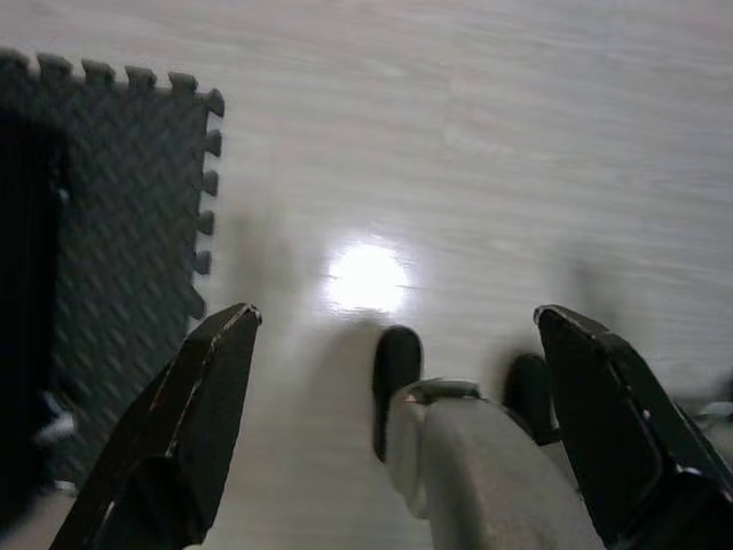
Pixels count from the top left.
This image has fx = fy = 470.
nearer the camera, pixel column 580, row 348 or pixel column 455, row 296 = pixel column 580, row 348
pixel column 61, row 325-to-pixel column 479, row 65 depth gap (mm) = 100
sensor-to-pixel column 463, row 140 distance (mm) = 625
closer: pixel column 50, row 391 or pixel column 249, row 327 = pixel column 249, row 327
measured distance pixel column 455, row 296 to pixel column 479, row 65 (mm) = 317
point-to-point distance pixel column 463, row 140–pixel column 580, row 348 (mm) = 573
